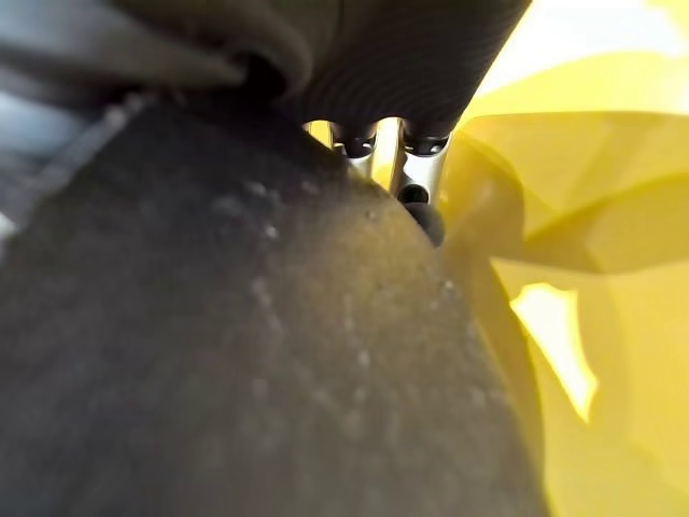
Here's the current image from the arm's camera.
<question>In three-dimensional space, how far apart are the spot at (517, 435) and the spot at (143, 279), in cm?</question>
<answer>I get 7.2 cm.</answer>
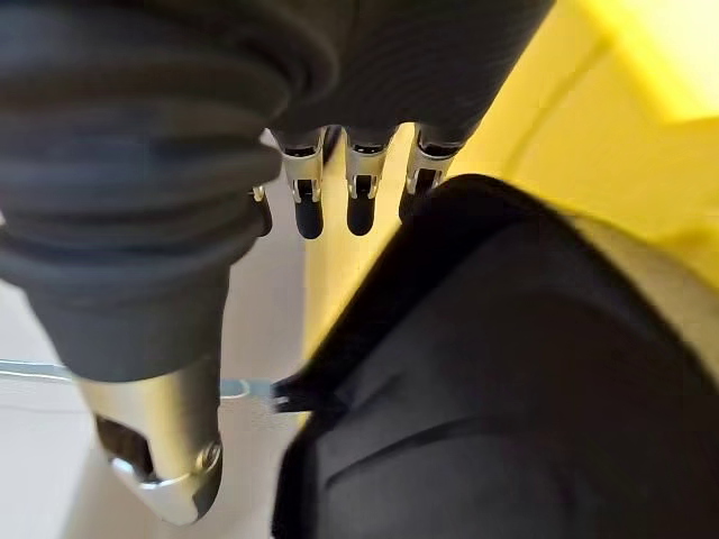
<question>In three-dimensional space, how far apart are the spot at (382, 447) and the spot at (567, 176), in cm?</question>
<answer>I get 17.4 cm.</answer>
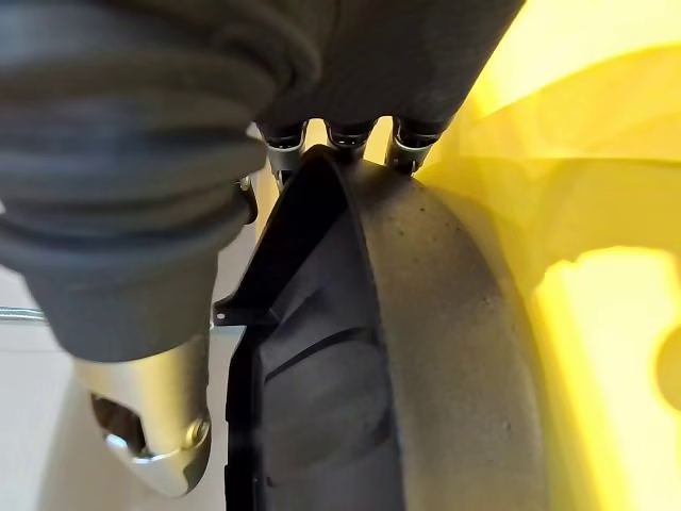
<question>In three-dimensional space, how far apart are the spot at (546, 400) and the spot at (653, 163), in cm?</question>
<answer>I get 8.8 cm.</answer>
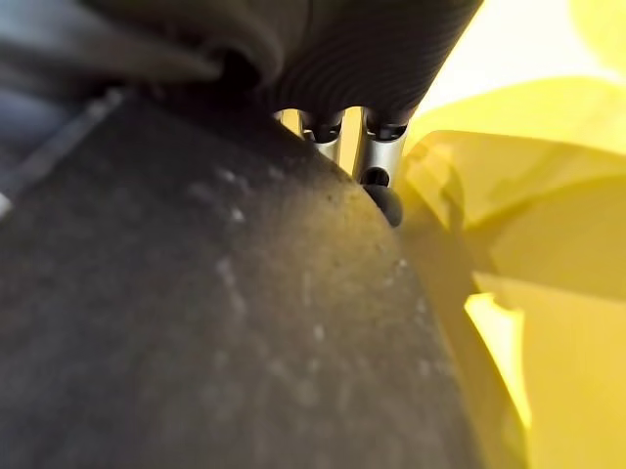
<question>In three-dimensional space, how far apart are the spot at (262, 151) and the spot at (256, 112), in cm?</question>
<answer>I get 1.1 cm.</answer>
